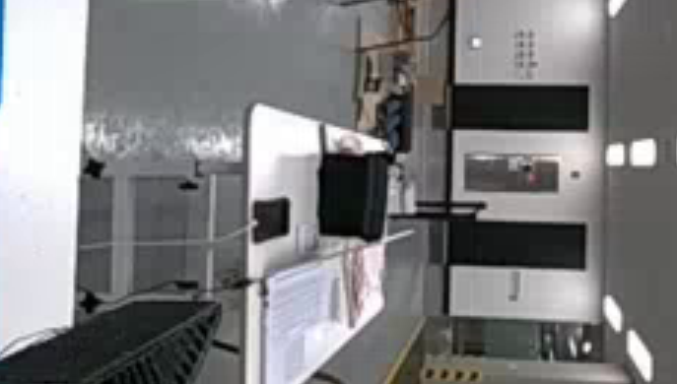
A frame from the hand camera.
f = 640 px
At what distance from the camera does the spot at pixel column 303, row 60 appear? 352.2 centimetres
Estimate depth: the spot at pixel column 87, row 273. 185.0 centimetres
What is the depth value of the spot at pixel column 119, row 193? 137.2 centimetres
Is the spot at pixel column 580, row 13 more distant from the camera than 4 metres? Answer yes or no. yes
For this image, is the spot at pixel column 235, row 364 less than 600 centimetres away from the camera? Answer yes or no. yes
